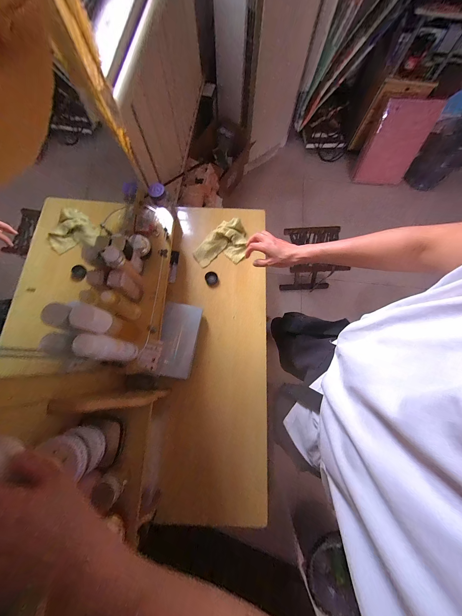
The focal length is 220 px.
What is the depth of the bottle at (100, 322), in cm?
42.7
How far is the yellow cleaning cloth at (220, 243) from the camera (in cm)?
67.8
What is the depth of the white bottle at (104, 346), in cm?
41.7
